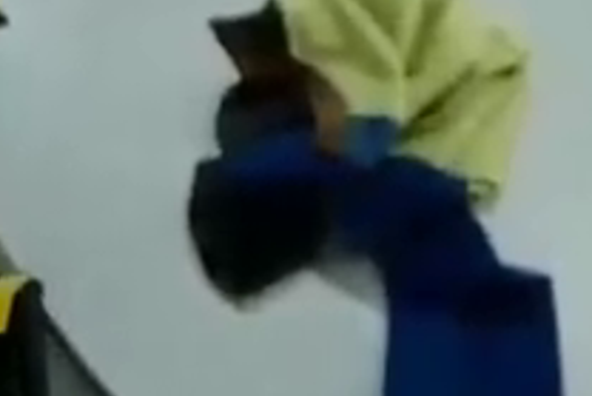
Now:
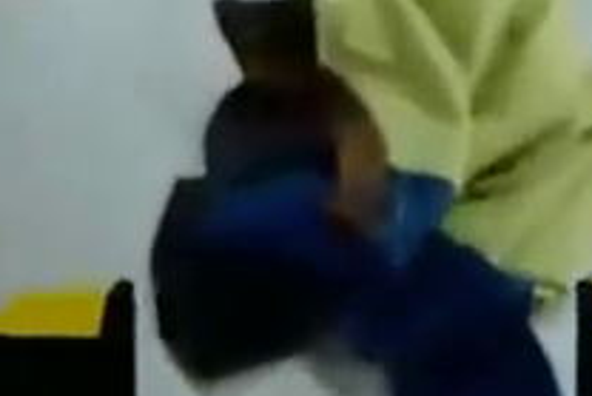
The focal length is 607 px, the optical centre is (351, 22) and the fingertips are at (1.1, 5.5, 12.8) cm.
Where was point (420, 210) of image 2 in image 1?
[375, 141]
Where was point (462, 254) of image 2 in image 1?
[413, 165]
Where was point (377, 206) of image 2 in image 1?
[346, 140]
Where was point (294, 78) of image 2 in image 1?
[277, 69]
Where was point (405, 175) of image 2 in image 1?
[361, 118]
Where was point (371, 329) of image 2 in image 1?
[355, 224]
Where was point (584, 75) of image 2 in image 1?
[487, 36]
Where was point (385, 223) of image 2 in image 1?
[353, 149]
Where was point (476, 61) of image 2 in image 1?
[405, 37]
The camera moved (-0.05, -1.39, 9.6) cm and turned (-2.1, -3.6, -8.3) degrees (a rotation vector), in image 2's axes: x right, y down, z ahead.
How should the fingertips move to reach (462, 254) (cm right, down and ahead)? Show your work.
Same point in image 1: (413, 165)
Lens distortion: too large to triangulate
Estimated depth ≈ 17.7 cm
Right of the camera ≈ 3.5 cm
Down from the camera ≈ 7.2 cm
Offset = (right, down, depth) - fingertips = (3.5, 7.2, 17.7) - (1.1, 5.5, 12.8) = (2.4, 1.7, 4.9) cm
Between the fingers? no
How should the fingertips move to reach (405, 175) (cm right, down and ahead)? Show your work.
Same point in image 1: (361, 118)
Lens distortion: small
With the camera's turn undone = (361, 118) rotated by (2.1, 3.6, 8.3) degrees = (387, 99)
Disparity in y = 99 - 175 = -76 px
Pixels from centre = 99 - 22 = 77 px
Depth = (focal length * move down - pixels from centre * move ahead) / disparity = (607 * (-1.39) - 77 * 9.6) / (-76) = (-843.73 - 739.2) / (-76) = -1582.93 / (-76) = 20.8 cm
Right of the camera ≈ 1.9 cm
Down from the camera ≈ 5.4 cm
Offset = (right, down, depth) - fingertips = (1.9, 5.4, 20.8) - (1.1, 5.5, 12.8) = (0.8, -0.1, 8.0) cm
Between the fingers? no
